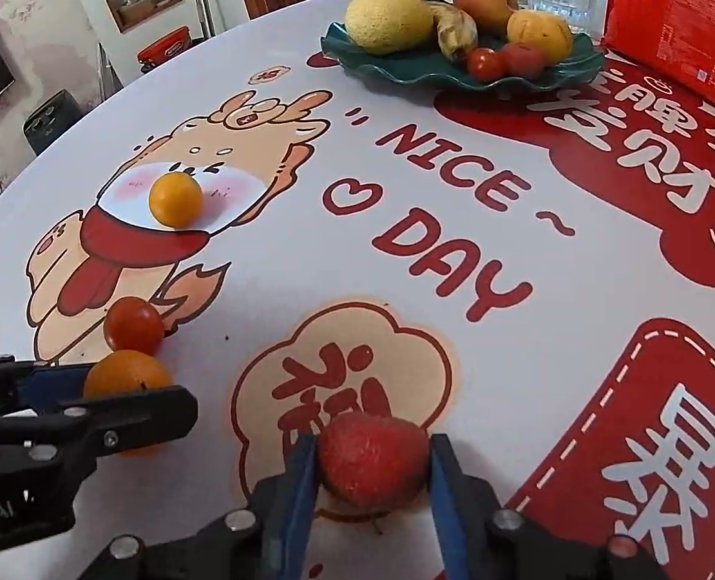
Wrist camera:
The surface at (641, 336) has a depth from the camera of 0.134 m.
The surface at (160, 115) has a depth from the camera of 0.333 m.
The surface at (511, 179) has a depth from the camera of 0.196 m.
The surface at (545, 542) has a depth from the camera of 0.061 m.
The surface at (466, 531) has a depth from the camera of 0.068 m.
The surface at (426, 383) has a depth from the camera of 0.140 m.
